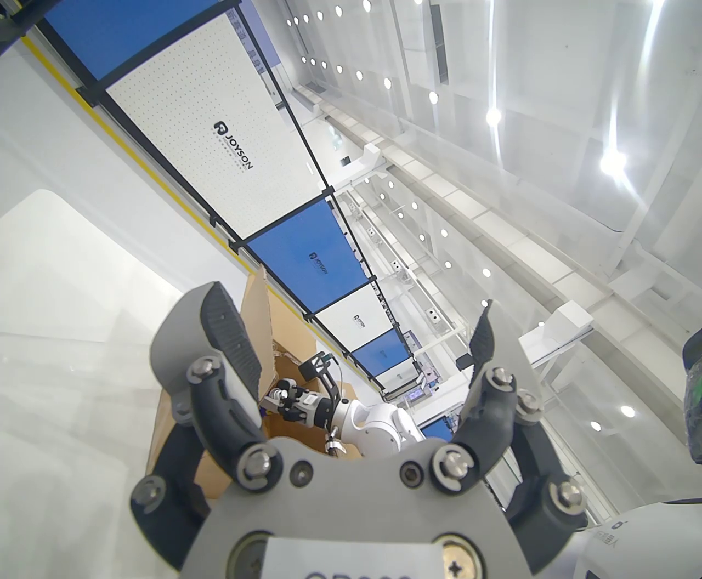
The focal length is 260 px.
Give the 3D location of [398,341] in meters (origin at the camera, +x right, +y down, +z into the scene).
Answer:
(0.848, 1.054, 5.301)

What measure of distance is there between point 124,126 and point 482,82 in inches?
352.16

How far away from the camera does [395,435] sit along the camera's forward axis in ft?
1.444

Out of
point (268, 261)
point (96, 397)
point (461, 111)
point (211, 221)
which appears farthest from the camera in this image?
point (461, 111)

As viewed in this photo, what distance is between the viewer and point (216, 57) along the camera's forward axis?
1673mm

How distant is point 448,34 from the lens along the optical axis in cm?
712.6

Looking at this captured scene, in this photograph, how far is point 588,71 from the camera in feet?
16.597

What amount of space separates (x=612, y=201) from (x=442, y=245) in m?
5.360

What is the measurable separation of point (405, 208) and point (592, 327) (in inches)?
295.30

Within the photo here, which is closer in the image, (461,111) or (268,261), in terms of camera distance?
(268,261)

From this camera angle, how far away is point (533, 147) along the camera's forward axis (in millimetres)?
7116

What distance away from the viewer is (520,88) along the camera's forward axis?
21.340 feet

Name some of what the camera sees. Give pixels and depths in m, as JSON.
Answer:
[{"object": "ceiling", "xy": [549, 81], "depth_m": 5.868}]

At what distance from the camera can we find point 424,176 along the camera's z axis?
414.33 inches

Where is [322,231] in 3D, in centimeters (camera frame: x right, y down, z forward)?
(-38.6, -65.4, 291.6)

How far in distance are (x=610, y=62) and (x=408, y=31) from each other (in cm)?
602.2

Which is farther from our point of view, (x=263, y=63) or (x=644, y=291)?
(x=644, y=291)

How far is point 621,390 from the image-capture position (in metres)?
6.476
